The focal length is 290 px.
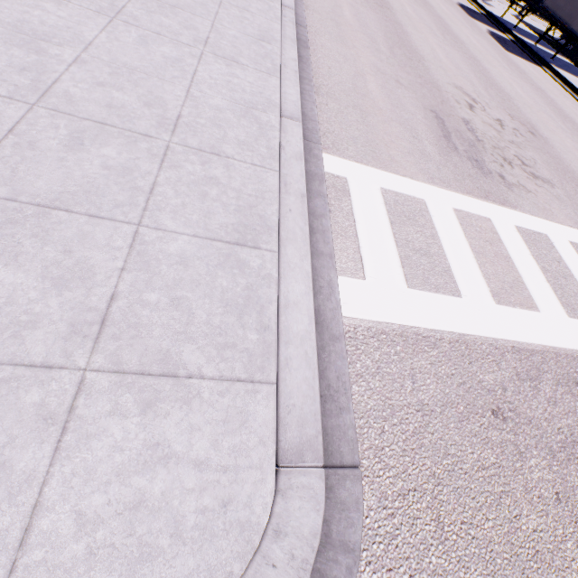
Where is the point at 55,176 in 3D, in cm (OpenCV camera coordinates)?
(-201, -97, 248)

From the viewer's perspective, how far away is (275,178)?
3402 mm

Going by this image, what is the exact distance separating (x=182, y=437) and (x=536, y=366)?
403 cm

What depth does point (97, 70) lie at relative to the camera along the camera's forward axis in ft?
11.2

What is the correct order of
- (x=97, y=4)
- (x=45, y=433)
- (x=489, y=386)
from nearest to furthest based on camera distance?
(x=45, y=433), (x=489, y=386), (x=97, y=4)

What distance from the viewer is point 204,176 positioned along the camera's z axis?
10.0 ft

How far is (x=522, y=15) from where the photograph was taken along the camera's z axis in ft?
65.3

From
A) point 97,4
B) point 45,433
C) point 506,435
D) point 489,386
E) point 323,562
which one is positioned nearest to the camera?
point 45,433

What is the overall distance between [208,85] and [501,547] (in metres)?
5.88

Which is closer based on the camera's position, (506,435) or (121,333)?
(121,333)

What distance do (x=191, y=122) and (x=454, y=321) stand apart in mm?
3957

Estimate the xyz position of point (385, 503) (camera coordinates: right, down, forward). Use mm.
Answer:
(731, 1631, 2197)

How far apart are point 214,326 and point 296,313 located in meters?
0.70

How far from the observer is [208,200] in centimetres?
288

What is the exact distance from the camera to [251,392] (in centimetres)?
206

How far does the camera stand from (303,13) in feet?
25.2

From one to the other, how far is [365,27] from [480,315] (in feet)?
33.6

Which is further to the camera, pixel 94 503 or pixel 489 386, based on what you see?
pixel 489 386

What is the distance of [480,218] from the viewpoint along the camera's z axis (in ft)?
16.4

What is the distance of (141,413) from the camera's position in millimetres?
1792

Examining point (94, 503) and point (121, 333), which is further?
point (121, 333)

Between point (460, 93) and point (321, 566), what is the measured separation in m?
11.3

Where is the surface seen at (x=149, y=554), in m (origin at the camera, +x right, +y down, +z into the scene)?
(-0.72, 1.36, 1.49)
